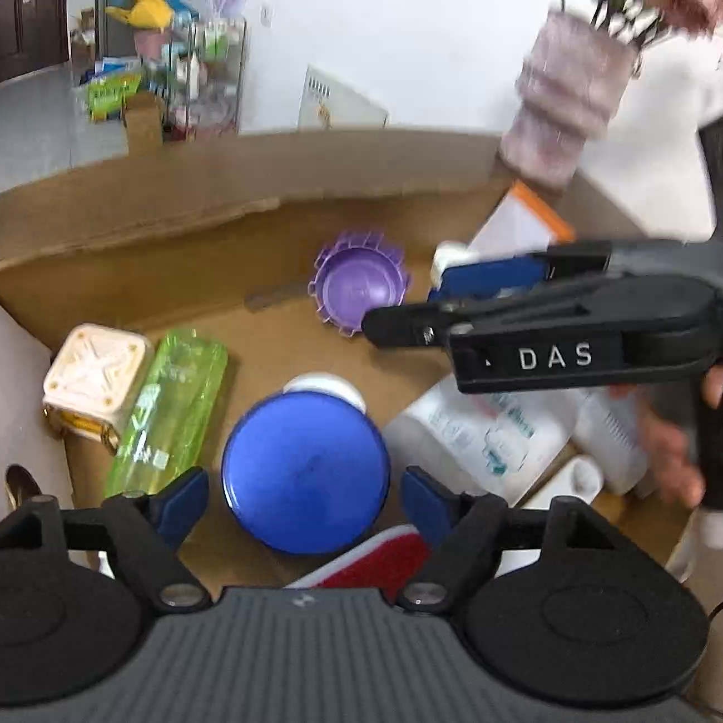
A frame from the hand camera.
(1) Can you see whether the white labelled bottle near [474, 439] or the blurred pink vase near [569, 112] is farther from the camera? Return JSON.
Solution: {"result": "blurred pink vase"}
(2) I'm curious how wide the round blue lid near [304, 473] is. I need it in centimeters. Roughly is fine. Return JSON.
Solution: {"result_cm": 7}
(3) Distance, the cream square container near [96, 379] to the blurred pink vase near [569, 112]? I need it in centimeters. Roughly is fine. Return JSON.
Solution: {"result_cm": 54}
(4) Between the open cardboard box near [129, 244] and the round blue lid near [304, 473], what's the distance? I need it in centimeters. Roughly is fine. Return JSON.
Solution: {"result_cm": 12}
